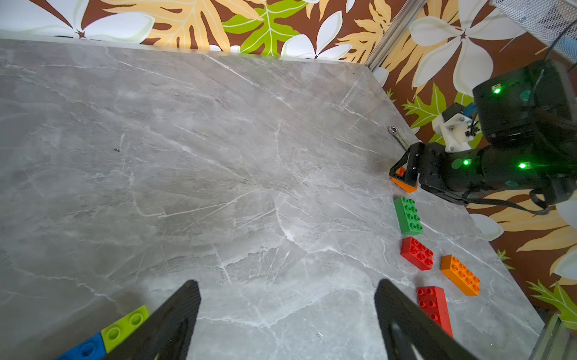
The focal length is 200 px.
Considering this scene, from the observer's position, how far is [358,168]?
0.419 meters

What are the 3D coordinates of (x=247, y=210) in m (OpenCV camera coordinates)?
(-0.058, 0.045, 0.295)

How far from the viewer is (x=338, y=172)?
0.393m

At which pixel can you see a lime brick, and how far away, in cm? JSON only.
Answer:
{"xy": [126, 322], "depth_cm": 17.2}

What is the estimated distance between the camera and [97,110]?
0.925 feet

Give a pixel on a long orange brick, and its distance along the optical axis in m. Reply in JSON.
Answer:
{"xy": [460, 274], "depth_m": 0.359}

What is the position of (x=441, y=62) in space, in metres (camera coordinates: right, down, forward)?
(0.405, -0.284, 0.529)

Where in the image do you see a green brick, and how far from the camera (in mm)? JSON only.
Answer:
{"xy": [407, 215], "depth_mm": 381}

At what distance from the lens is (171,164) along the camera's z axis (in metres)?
0.285

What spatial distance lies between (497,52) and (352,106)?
313 millimetres

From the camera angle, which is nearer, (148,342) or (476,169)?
(148,342)

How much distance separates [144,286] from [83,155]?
0.564 ft

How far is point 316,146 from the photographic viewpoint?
403 mm

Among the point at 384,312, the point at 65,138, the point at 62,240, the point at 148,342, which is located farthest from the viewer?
the point at 65,138

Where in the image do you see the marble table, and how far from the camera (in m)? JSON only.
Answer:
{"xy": [218, 155], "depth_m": 0.318}

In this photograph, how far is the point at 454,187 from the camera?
0.962 feet

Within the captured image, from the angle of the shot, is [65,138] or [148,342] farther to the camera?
[65,138]

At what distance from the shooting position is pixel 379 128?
51.1cm

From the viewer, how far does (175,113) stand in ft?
1.063

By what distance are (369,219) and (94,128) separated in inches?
17.35

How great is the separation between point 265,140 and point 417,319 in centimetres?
32.5

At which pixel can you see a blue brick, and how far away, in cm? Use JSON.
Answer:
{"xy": [84, 348], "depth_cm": 15.7}
